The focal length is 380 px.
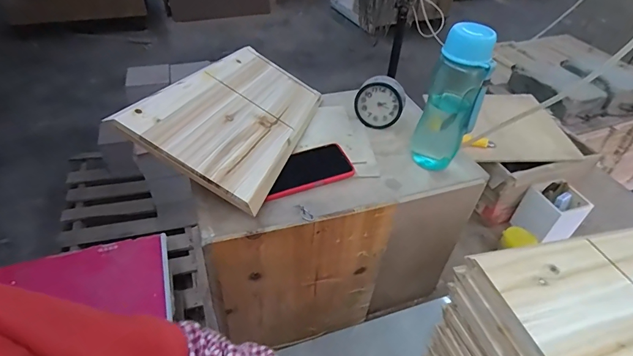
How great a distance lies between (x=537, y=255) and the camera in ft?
1.838

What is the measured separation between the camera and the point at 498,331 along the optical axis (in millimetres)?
525

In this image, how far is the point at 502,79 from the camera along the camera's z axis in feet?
6.364

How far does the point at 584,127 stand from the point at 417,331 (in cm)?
134.1

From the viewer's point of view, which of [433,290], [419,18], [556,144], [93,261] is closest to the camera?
[433,290]

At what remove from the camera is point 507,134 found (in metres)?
1.004

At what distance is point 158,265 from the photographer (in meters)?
1.255

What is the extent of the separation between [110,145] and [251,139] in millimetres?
1658

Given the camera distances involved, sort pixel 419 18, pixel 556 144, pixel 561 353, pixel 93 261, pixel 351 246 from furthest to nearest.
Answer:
1. pixel 419 18
2. pixel 93 261
3. pixel 556 144
4. pixel 351 246
5. pixel 561 353

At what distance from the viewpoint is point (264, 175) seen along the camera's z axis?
55.6 centimetres

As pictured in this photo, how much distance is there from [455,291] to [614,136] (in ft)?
5.357

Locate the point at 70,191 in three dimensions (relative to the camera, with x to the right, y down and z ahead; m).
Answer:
(-1.288, 0.072, 1.969)

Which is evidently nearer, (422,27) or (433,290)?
(433,290)

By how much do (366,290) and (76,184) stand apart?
6.076ft

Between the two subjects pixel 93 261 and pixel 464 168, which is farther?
pixel 93 261

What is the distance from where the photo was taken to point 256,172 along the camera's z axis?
54.8 centimetres

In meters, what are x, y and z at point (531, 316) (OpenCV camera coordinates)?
(0.279, 0.180, 0.488)

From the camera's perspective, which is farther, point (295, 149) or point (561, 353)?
point (295, 149)

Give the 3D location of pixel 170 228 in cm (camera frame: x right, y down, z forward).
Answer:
(-71.1, 24.6, 183.0)

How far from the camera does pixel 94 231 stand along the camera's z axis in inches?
68.25

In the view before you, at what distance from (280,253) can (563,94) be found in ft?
4.989

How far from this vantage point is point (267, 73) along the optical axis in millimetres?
736

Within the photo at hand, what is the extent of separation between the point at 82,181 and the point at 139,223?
48.4cm
